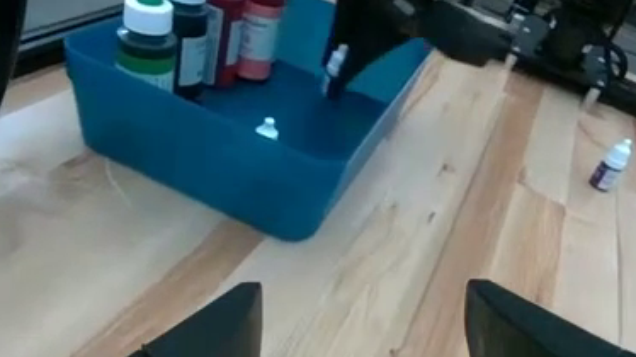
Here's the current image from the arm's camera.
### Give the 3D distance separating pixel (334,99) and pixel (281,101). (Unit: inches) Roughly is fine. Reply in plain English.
That's roughly 2 inches.

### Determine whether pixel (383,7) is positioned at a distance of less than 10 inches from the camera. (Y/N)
N

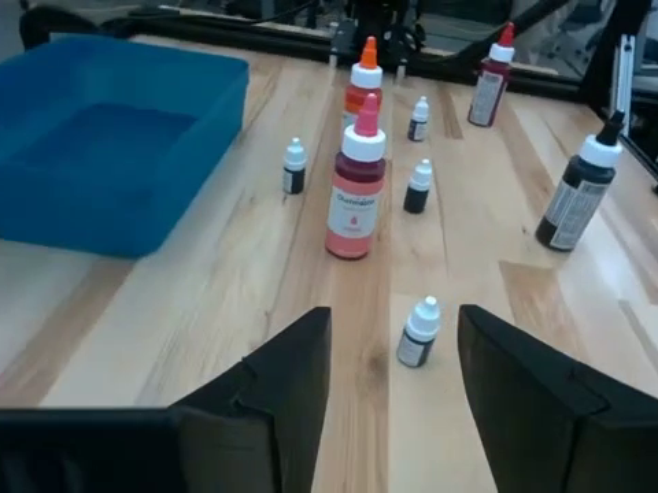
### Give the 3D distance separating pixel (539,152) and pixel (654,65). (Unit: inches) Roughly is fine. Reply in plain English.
That's roughly 135 inches.

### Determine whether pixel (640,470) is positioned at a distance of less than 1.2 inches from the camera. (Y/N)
N

